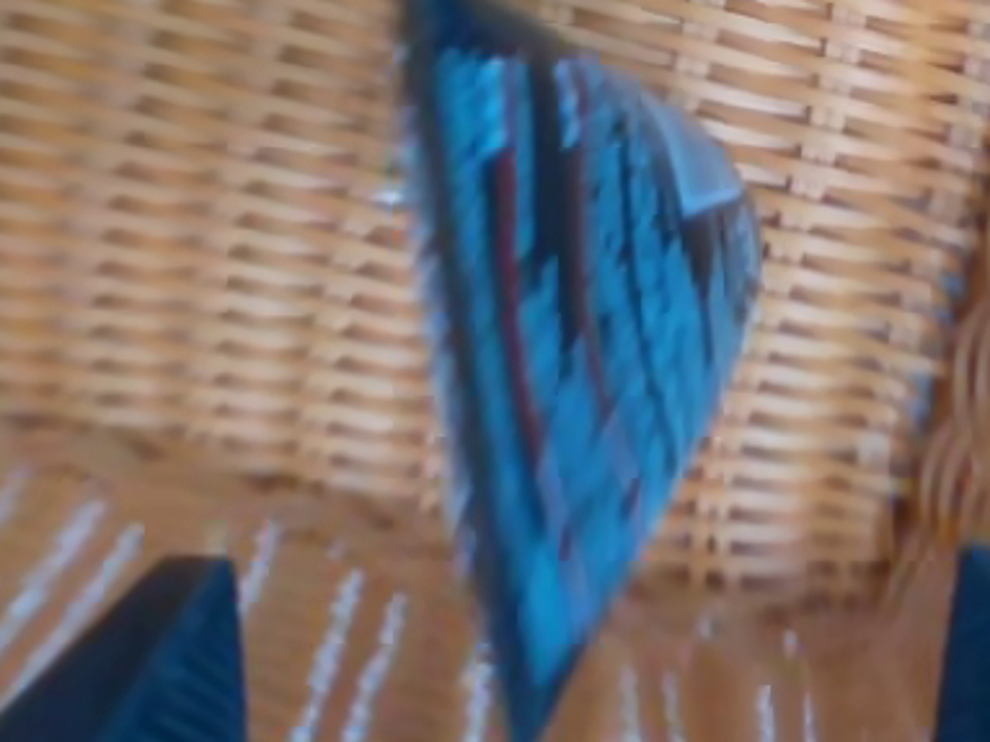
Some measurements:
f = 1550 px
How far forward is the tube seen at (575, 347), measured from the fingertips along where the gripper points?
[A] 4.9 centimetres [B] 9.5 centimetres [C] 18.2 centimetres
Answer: A
